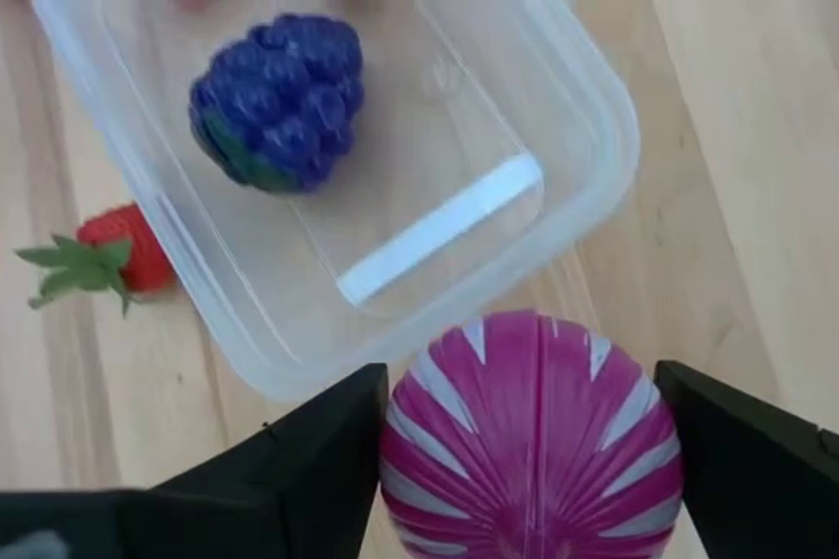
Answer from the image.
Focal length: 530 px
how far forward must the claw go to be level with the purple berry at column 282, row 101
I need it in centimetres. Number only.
6.5
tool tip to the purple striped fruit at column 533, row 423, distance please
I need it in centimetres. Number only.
3.0
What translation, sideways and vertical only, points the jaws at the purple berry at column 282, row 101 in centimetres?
left: 6.5, up: 5.5
